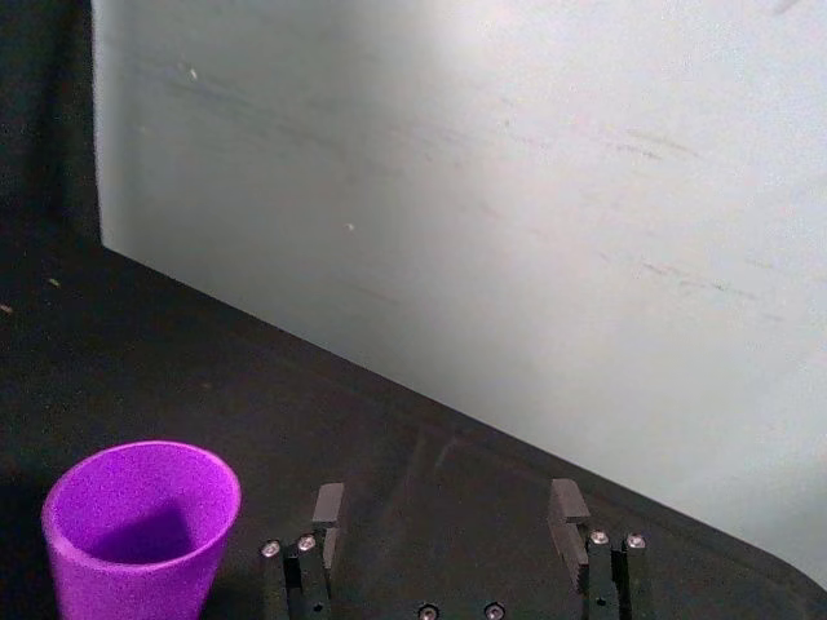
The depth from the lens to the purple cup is 22.7 cm.
